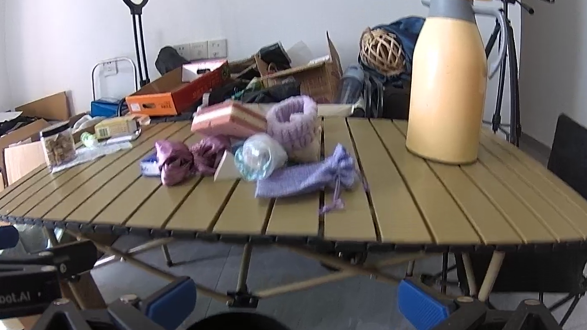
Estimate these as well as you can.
<question>Starting at the yellow thermos jug and applying the offset to the lavender knit pouch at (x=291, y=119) twice, on which side of the lavender knit pouch do you land, left or right?</question>
<answer>left</answer>
<question>If you cut the picture in two and binned the half without the yellow thermos jug, which half, left or right, did you bin?</question>
<answer>left</answer>
